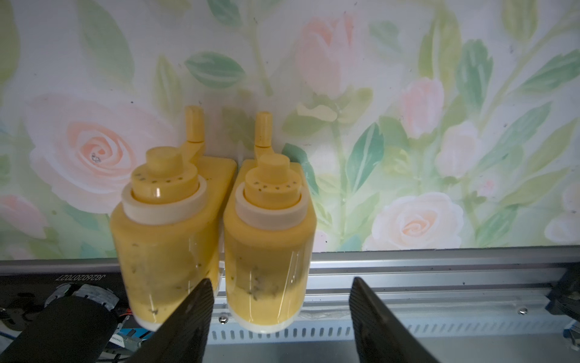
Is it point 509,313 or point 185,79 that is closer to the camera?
point 185,79

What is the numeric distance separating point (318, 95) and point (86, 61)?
0.151 m

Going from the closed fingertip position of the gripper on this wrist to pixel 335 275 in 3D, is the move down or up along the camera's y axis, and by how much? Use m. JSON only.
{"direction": "down", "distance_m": 0.047}

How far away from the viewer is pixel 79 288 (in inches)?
7.52

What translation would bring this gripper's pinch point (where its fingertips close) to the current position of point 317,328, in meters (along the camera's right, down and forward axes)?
(0.039, 0.117, 0.143)

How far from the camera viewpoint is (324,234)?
190mm

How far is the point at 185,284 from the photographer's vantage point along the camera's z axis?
0.094 metres

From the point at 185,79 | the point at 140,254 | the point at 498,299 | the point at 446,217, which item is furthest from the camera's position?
the point at 498,299

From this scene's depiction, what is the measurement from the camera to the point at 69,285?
0.190 meters

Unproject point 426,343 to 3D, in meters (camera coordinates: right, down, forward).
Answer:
(0.181, 0.200, 0.258)

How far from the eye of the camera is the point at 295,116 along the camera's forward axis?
0.480ft

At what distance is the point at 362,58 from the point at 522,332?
0.384m

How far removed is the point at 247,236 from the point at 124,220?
5.0cm

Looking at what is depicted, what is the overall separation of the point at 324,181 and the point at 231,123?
0.084m

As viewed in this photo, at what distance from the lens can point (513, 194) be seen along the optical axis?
17.9 centimetres

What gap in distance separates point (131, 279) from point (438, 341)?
1.146ft

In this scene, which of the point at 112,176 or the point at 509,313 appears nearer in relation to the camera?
the point at 112,176

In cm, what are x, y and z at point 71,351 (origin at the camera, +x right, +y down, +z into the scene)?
(-14.0, 10.9, 13.4)

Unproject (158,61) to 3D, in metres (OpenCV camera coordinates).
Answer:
(-0.080, -0.069, 0.130)

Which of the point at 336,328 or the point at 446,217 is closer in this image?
the point at 446,217

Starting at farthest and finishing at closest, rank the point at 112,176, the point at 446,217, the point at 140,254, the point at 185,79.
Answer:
1. the point at 446,217
2. the point at 112,176
3. the point at 185,79
4. the point at 140,254

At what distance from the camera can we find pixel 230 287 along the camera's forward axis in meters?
0.099

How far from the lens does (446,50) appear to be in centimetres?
13.2

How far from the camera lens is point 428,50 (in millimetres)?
132

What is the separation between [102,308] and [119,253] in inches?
5.68

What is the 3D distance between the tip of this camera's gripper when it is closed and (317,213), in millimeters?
92

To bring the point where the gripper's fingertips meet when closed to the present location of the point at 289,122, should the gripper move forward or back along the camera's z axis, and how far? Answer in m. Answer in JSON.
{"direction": "forward", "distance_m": 0.052}
